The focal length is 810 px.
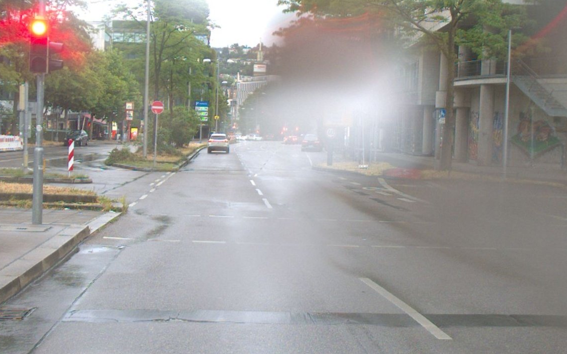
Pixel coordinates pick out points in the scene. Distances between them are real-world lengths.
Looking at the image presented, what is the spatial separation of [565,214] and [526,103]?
27380 mm

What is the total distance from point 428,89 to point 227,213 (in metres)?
51.9

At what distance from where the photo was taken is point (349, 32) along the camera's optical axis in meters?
44.0

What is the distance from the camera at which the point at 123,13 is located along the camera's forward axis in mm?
47794

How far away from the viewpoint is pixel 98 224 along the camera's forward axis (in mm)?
13836

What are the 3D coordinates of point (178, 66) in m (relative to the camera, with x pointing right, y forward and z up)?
(-7.37, 56.18, 7.41)

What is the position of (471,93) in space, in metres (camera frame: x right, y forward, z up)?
(12.32, 53.29, 5.24)

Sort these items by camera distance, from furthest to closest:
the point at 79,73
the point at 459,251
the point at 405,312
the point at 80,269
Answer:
the point at 79,73 > the point at 459,251 > the point at 80,269 > the point at 405,312

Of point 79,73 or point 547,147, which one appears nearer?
point 547,147

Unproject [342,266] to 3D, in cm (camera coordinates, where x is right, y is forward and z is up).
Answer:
(75, 1034, -109)

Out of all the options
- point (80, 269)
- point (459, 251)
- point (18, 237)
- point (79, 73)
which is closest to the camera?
point (80, 269)

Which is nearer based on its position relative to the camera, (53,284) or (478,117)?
(53,284)

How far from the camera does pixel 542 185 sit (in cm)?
3218

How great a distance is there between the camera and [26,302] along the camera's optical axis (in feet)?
25.3

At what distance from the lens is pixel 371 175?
121 ft

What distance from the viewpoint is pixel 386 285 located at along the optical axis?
913 cm

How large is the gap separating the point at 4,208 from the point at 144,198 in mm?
5351

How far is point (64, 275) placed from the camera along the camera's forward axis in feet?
29.9

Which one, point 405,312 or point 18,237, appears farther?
point 18,237

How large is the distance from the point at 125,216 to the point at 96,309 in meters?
8.53

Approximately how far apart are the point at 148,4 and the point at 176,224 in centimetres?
3306

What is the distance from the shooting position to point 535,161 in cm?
4484

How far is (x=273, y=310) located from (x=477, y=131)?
4539 cm
